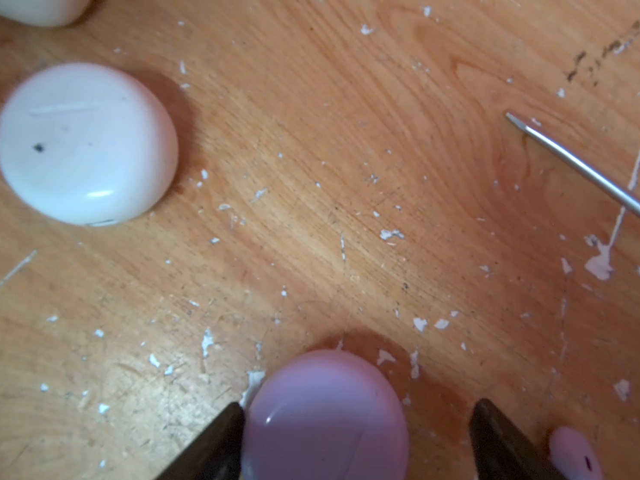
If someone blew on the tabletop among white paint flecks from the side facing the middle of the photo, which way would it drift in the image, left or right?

Right

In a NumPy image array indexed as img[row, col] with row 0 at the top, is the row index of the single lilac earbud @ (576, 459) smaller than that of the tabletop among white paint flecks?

No

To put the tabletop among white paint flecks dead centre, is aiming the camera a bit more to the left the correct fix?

No

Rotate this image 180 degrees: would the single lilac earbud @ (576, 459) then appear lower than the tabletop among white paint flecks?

No

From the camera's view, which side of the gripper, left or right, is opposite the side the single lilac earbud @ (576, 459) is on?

Left

